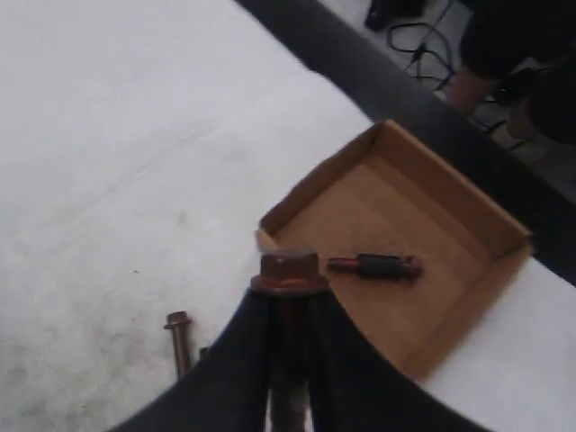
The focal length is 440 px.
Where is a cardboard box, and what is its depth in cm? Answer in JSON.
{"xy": [384, 195], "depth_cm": 39.2}
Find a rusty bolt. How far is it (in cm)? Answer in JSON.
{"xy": [178, 321], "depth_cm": 32.0}
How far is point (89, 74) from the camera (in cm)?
41.4
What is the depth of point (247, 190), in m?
0.382
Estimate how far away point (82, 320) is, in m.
0.328
